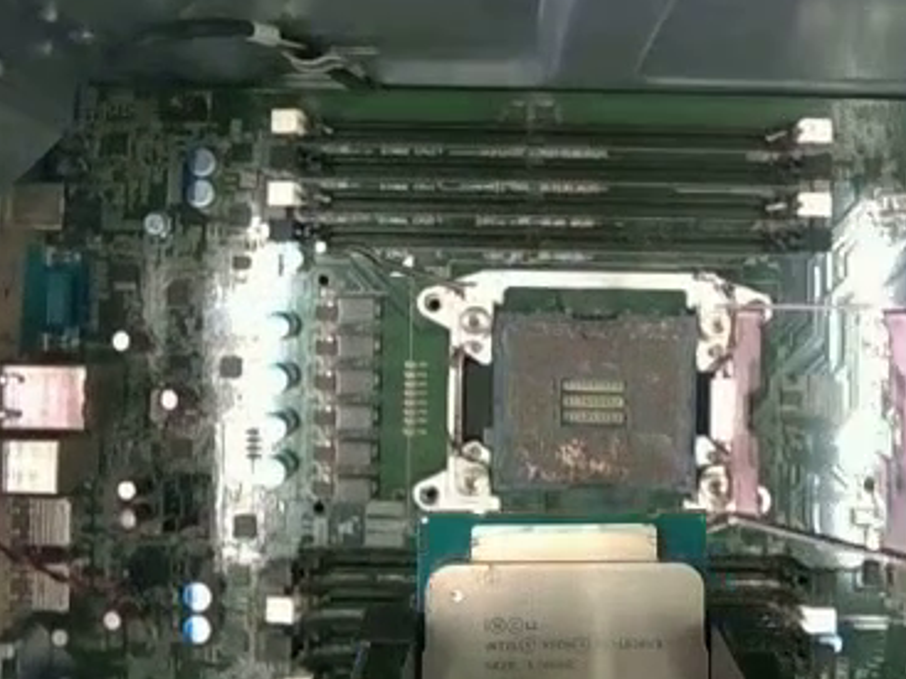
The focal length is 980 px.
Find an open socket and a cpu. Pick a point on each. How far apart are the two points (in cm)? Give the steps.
Open socket: at (586, 396), depth ~ 28.4 cm
Cpu: at (556, 677), depth ~ 14.3 cm
Difference in the image plane ~ 2.8 cm
Depth difference = 28.4 - 14.3 = 14.1 cm
Straight-line distance = sqrt(difference in the image plane**2 + depth difference**2) = sqrt(2.8**2 + 14.1**2) = 14.4 cm
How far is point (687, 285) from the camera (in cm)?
28.7
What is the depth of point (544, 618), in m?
0.14
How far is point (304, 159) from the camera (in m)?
0.28
